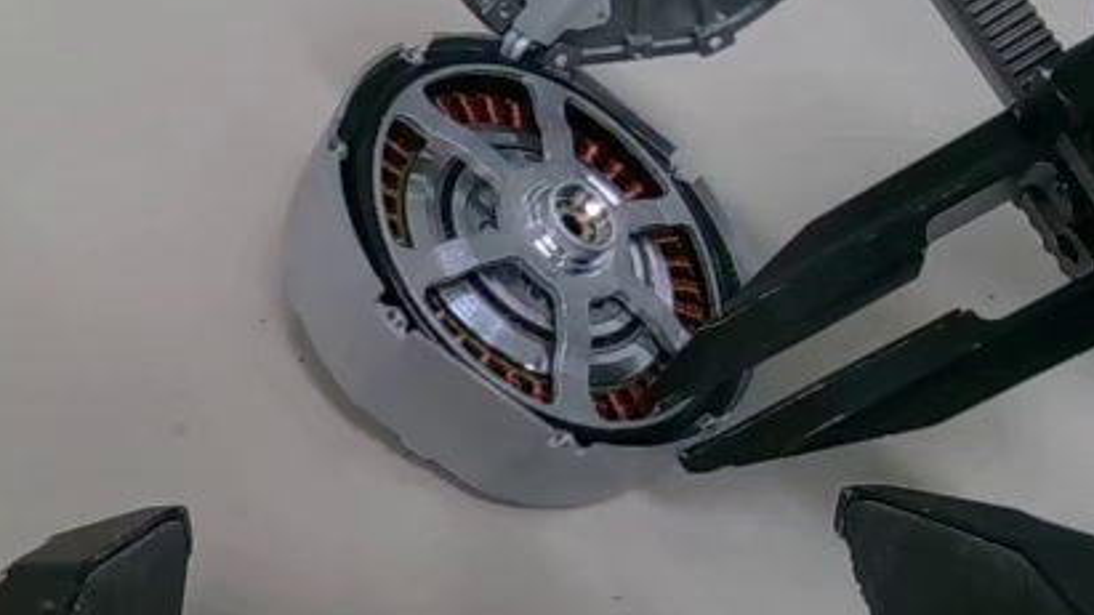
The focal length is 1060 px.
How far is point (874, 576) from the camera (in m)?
0.100
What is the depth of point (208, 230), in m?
0.195
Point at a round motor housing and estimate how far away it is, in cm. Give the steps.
Pixel: (507, 256)
Opposite edges: (334, 125), (699, 432)
Size in the image = sqrt((699 - 334)**2 + (432 - 125)**2) = 477 px
Physical size ~ 8.0 cm
Distance = focal length * physical size / size in the image = 1060 * 8.0 / 477 = 17.8 cm
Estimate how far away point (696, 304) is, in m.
0.193
